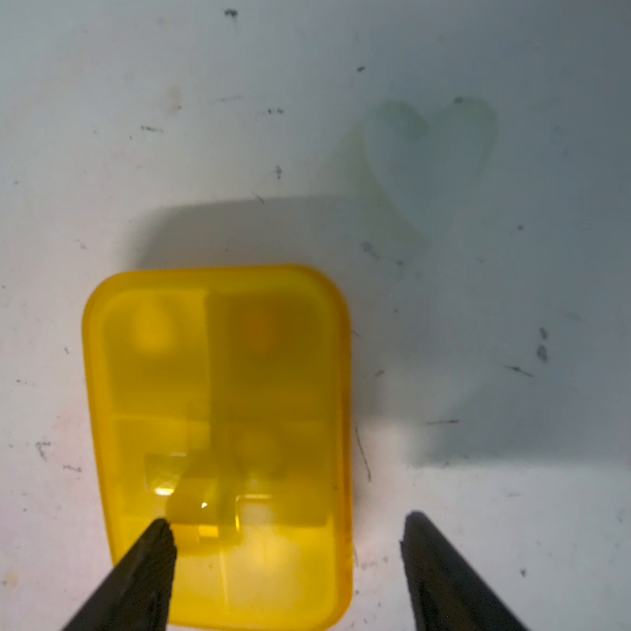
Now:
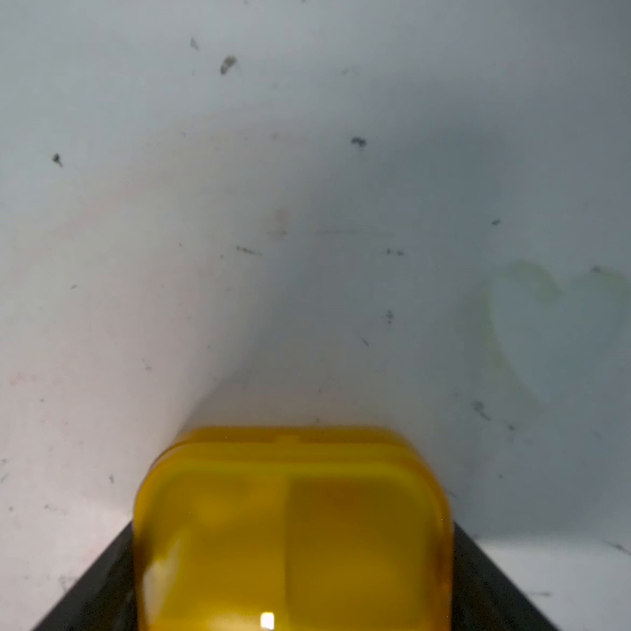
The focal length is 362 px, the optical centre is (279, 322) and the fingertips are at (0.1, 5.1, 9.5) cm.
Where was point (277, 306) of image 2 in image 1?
[181, 176]
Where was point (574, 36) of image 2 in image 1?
out of view
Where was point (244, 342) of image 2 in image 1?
[158, 213]
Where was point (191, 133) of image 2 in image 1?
[92, 30]
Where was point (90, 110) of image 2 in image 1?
[9, 22]
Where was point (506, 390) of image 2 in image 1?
[390, 227]
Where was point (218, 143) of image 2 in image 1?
[114, 35]
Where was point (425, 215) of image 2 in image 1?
[298, 72]
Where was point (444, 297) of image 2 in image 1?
[324, 146]
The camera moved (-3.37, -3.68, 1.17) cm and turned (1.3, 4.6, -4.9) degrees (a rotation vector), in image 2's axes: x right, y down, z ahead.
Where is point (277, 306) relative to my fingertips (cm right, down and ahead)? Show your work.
Match in image 1: (181, 176)
Lens distortion: small
Corrected for the turn = (181, 176) rotated by (-1.3, -4.6, 4.9) degrees = (163, 173)
Disparity in y = 173 - 306 = -133 px
Pixels from centre = 173 - 322 = -149 px
Depth = (focal length * move down - pixels from centre * move ahead) / disparity = (362 * (-3.68) - (-149) * 1.17) / (-133) = (-1332.16 - (-174.33)) / (-133) = -1157.83 / (-133) = 8.7 cm
Right of the camera = (x - centre x) * depth / focal length = (277 - 279) * 8.7 / 362 = 0.0 cm
Down from the camera = (y - centre y) * depth / focal length = (306 - 322) * 8.7 / 362 = -0.4 cm
Offset = (right, down, depth) - fingertips = (0.0, -0.4, 8.7) - (0.1, 5.1, 9.5) = (-0.1, -5.5, -0.8) cm
Between the fingers? no
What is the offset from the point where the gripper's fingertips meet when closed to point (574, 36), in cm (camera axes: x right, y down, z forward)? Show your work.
Match in image 1: out of view, so can't triangulate
Depth by eye: about 8.3 cm
Right of the camera: about 6.8 cm
Down from the camera: about -6.1 cm
Offset = (right, down, depth) - fingertips = (6.8, -6.1, 8.3) - (0.1, 5.1, 9.5) = (6.7, -11.2, -1.2) cm
Between the fingers? no
